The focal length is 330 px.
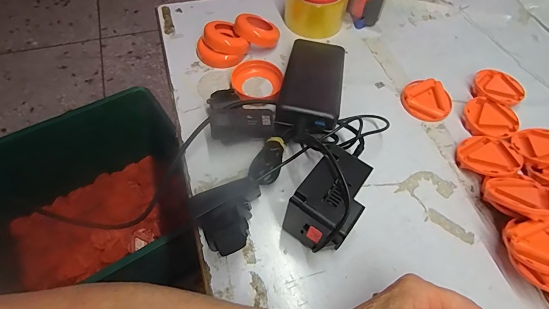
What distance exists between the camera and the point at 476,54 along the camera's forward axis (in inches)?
19.69

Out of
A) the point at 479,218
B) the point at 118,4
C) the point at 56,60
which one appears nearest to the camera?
the point at 479,218

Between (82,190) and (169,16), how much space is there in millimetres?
897

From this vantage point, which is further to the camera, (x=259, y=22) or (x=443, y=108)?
(x=259, y=22)

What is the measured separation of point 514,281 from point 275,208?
244 mm

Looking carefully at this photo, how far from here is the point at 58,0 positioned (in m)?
1.877

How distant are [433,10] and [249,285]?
53.5 cm

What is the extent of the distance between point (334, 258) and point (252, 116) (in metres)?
0.170

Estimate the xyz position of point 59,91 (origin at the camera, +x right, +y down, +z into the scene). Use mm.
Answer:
(-985, -288, 1489)

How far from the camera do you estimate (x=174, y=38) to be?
48.5cm

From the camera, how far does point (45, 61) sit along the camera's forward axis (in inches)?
62.98

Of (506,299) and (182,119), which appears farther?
(182,119)

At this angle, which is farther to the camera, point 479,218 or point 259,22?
point 259,22

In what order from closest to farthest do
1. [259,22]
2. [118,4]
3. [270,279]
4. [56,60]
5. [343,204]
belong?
1. [343,204]
2. [270,279]
3. [259,22]
4. [56,60]
5. [118,4]

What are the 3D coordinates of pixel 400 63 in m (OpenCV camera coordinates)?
(0.187, -0.134, 0.481)

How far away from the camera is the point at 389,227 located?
13.56 inches

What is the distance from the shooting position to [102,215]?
40.31 inches

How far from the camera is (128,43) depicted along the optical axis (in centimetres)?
169.6

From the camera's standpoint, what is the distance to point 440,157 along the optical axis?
393 millimetres

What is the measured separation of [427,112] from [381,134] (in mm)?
72

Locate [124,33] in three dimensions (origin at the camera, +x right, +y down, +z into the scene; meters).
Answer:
(-0.804, -0.652, 1.750)

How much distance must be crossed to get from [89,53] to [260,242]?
1.692m

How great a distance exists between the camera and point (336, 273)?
12.38 inches
